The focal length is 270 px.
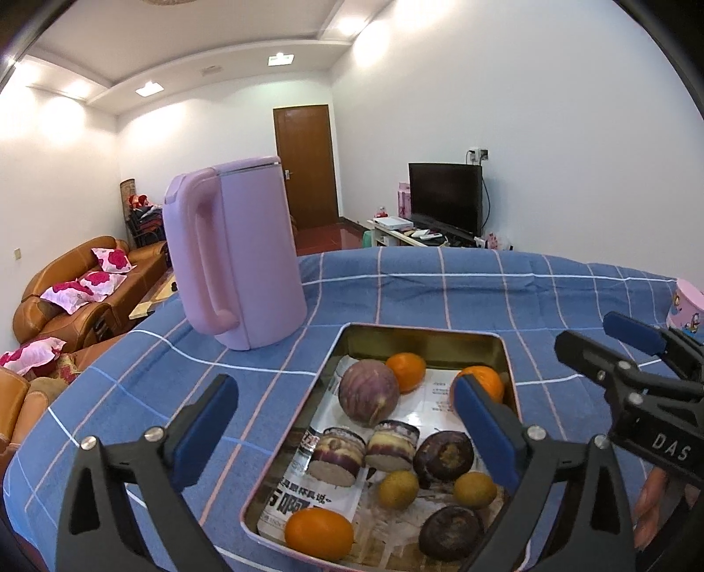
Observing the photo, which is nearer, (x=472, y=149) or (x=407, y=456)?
(x=407, y=456)

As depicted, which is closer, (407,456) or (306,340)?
(407,456)

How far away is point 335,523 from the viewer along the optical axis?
4.10 inches

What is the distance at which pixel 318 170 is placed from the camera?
3855 mm

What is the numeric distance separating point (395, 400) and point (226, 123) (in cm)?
434.3

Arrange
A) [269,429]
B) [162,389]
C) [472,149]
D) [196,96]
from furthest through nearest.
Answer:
[196,96]
[472,149]
[162,389]
[269,429]

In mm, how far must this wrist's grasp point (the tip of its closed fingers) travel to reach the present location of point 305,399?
57

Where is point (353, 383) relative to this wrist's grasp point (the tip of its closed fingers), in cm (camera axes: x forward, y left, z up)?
(5.1, -0.7, -2.2)

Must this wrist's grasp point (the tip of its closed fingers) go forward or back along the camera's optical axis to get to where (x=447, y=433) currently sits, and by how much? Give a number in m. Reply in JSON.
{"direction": "forward", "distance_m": 0.022}

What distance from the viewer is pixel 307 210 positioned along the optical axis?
13.354ft

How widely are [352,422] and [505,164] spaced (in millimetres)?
1620

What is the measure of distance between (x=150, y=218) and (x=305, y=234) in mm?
2294

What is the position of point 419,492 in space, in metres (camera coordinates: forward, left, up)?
(0.140, -0.050, -0.127)

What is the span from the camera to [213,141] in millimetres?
3116

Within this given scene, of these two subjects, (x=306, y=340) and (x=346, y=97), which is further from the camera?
(x=346, y=97)

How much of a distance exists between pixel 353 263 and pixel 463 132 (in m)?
1.674

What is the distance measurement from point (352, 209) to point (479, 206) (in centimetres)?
265.0

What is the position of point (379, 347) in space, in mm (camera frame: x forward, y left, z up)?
(254, -33, -45)

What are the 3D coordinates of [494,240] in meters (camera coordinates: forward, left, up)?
(1.350, -0.865, 0.349)

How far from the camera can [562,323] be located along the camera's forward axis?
0.909 ft

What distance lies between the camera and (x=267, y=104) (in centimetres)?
315.0

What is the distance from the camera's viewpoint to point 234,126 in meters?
3.133

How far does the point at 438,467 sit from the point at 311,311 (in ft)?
0.887

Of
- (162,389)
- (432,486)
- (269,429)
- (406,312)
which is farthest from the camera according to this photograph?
(406,312)

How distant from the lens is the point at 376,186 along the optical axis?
2.901m

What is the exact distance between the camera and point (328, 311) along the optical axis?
1.200 ft

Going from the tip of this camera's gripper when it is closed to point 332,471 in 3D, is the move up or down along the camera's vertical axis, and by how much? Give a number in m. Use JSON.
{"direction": "down", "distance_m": 0.070}
